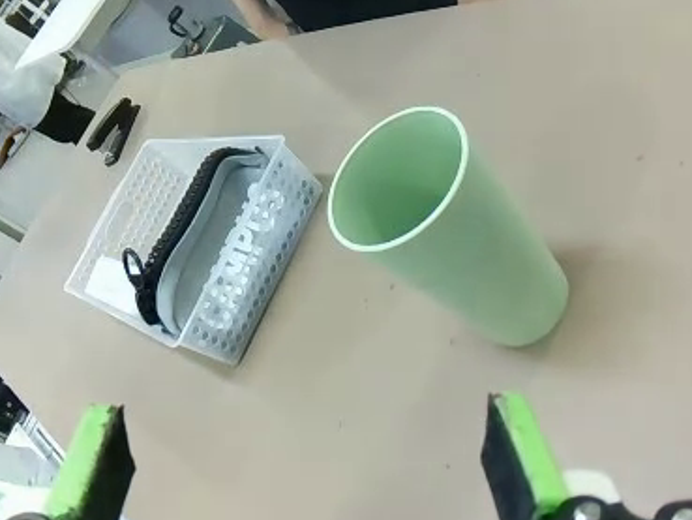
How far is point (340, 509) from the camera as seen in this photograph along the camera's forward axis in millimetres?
461

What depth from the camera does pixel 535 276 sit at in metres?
0.382

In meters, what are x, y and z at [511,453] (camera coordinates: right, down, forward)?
(0.035, 0.040, 0.135)

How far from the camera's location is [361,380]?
507 mm

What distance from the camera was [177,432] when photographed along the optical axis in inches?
24.00

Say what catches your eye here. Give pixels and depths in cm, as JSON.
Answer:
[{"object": "cup", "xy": [449, 224], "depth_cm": 31.6}]

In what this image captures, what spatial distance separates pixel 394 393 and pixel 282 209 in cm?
20.6

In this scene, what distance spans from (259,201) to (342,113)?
153mm

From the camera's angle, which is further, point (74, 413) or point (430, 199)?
point (74, 413)

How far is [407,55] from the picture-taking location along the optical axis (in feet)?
2.140

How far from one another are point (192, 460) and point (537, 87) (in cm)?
43.3

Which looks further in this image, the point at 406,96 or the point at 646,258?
the point at 406,96

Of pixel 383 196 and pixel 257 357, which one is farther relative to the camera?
pixel 257 357

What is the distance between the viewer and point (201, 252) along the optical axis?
592 millimetres

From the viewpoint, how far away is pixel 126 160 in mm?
985

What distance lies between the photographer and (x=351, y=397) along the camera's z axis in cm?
50.5

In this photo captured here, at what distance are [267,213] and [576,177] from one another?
0.266 meters

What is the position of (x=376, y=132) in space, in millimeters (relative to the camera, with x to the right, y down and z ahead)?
(17, -70, 371)
